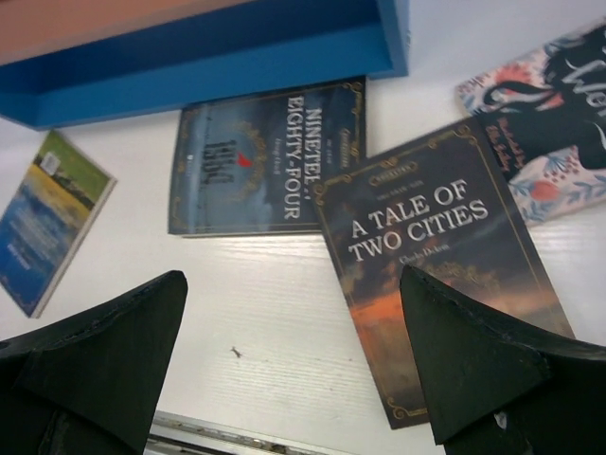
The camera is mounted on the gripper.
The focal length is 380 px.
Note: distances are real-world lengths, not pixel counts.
<question>Please determine how far apart the spot at pixel [310, 339] and the spot at pixel [498, 269] are.</question>
<answer>17.0 cm</answer>
<question>Please determine how far apart the spot at pixel [530, 104] and the spot at pixel [317, 62] are.</question>
<answer>19.2 cm</answer>
<question>Please determine how far apart the spot at pixel [338, 311] and the spot at pixel [416, 314] are.</question>
<answer>21.3 cm</answer>
<question>Find the distance between the spot at pixel [530, 104] and the camera.</question>
<answer>29.0 cm</answer>
<question>How far does the camera sit from the spot at pixel [338, 311]?</question>
<answer>33.7 cm</answer>
<question>Is distance camera to the spot at pixel [310, 339] smaller than 50 cm?</question>
<answer>yes</answer>
<question>whether the spot at pixel [416, 314] is farther from the viewer than the spot at pixel [317, 62]</question>
<answer>no</answer>
